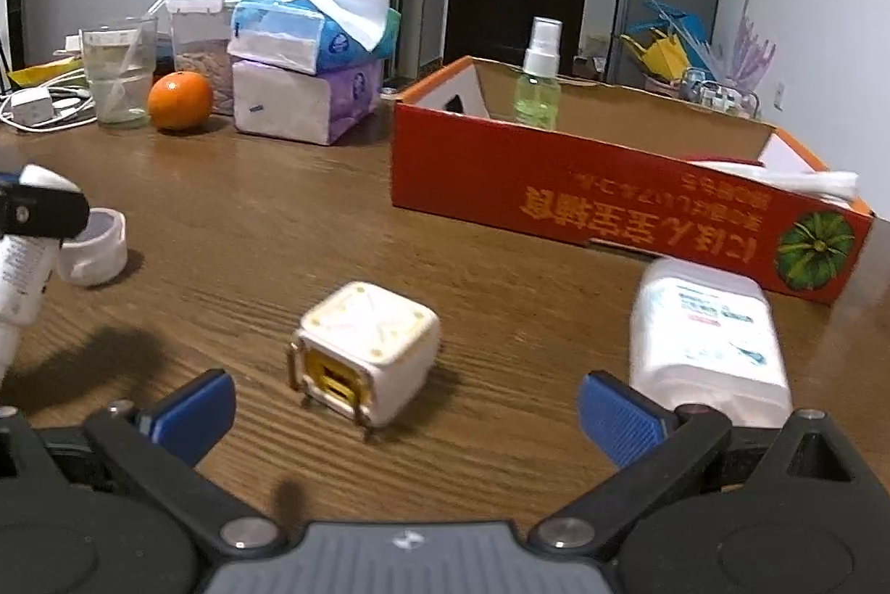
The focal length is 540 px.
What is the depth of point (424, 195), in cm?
35.1
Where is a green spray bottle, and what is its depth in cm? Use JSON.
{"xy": [538, 76], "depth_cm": 35.6}
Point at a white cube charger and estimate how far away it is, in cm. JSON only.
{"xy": [369, 352], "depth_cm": 18.4}
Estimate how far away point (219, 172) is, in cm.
39.5
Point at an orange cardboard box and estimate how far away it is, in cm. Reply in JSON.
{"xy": [627, 196], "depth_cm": 30.6}
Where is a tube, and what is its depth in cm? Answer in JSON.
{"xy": [11, 275], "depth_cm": 15.9}
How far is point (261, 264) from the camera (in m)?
0.289
